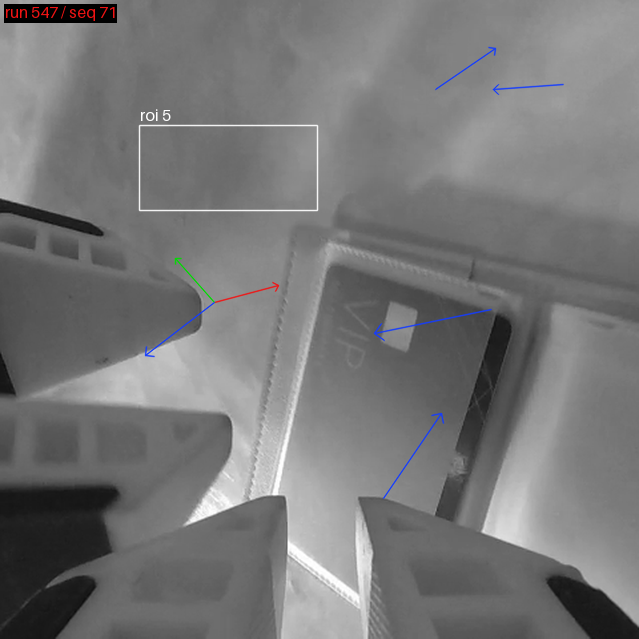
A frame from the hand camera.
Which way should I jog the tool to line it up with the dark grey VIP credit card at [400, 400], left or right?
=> Right, that's it.
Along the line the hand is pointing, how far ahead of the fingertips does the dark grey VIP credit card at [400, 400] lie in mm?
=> Approximately 46 mm.
